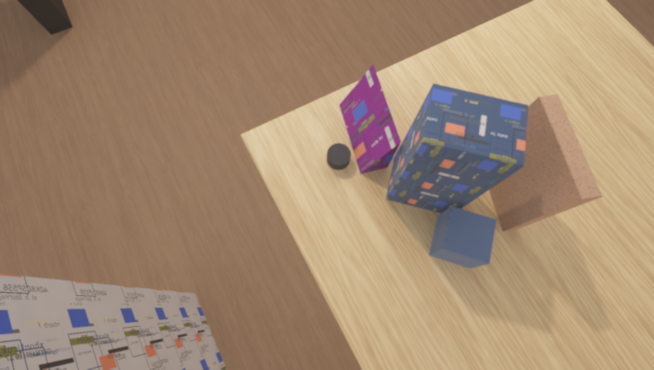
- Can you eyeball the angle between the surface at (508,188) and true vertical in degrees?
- 0 degrees
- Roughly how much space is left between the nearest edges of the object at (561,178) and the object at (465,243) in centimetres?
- 2.8 cm
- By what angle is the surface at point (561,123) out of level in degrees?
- 0 degrees
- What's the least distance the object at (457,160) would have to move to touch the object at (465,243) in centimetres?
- 0.5 cm
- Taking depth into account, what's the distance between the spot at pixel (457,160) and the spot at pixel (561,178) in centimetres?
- 9.8 cm
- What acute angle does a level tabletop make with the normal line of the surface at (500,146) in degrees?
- 90 degrees
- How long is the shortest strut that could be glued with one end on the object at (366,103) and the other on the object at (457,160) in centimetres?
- 0.5 cm
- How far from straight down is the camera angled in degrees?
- 19 degrees
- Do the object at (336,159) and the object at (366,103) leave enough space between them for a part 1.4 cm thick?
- No
